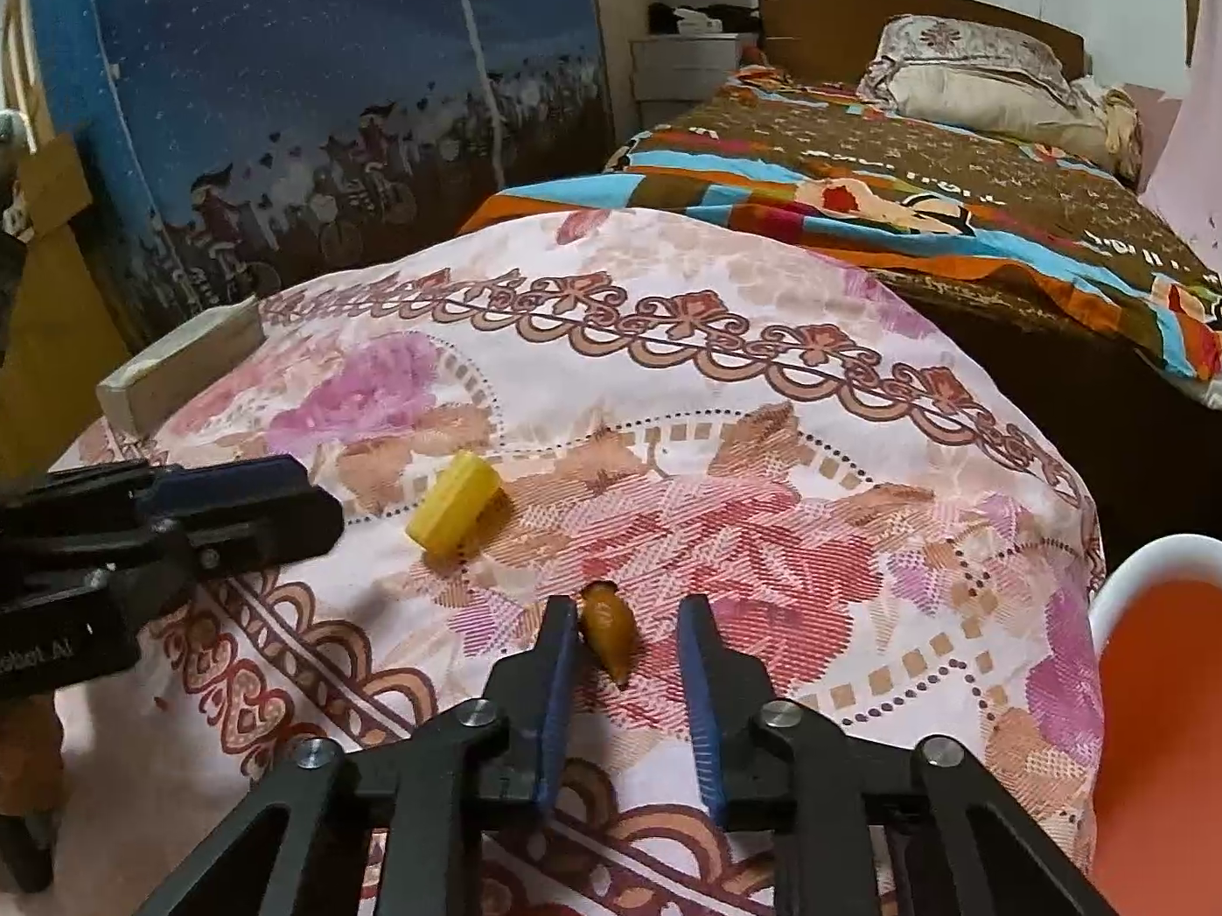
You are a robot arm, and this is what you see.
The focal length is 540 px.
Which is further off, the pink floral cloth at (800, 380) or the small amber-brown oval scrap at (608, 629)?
the pink floral cloth
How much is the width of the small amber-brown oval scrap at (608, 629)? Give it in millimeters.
13 mm
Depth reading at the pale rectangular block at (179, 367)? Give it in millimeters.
258 mm
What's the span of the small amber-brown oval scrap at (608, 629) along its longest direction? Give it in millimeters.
22 mm
